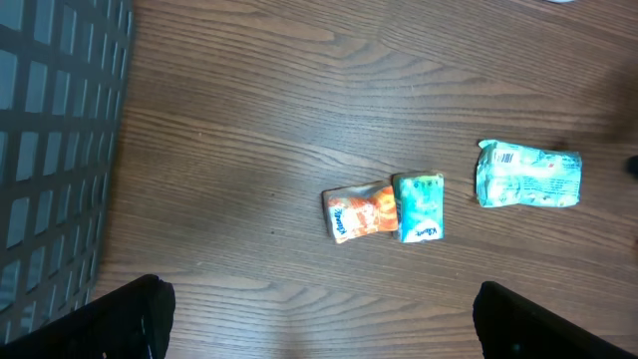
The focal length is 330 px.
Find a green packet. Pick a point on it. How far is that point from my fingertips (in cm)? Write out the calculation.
Where the fingertips would meet: pixel (317, 295), depth: about 9.5 cm
Green packet: pixel (528, 176), depth: about 37.3 cm
Ahead = object depth - fingertip depth = 37.3 - 9.5 = 27.8 cm
Right of the fingertips: about 24.2 cm
Down from the fingertips: about -3.9 cm
Total distance = sqrt(ahead^2 + right^2 + down^2) = sqrt(27.8^2 + 24.2^2 + (-3.9)^2) = 37.1 cm
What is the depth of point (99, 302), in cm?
7.3
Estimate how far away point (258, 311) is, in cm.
37.1
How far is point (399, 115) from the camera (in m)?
0.367
